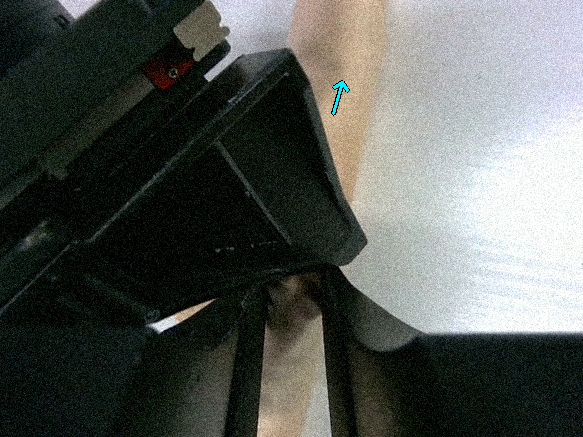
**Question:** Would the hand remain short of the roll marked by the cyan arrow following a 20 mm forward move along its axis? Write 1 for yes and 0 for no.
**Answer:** 1

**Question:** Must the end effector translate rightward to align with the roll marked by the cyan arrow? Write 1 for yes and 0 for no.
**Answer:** 1

